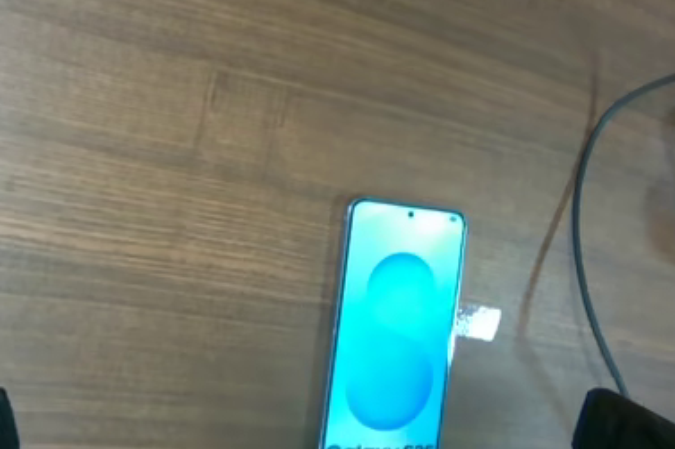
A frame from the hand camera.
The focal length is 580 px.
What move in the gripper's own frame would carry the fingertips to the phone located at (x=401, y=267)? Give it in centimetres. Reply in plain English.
Go 5.4 cm to the right, 8.9 cm down and 19.5 cm forward.

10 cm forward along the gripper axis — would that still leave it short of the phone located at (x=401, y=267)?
yes

